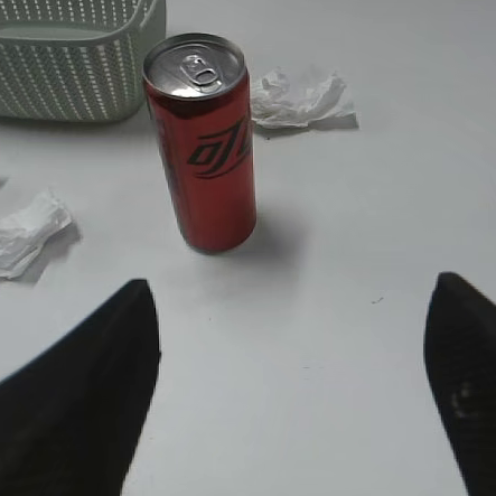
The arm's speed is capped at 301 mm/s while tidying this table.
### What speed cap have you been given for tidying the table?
My arm's speed is capped at 301 mm/s.

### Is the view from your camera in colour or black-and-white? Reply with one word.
Colour

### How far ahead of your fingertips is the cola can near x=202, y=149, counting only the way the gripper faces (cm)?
Along where the gripper points, the separation between its tips and the cola can near x=202, y=149 is 18.8 cm.

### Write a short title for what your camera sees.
Red can among crumpled tissues

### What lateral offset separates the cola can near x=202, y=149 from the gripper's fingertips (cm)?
The lateral shift required before the jaws line up with the cola can near x=202, y=149 is 4.8 cm to the left.

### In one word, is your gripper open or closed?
Open

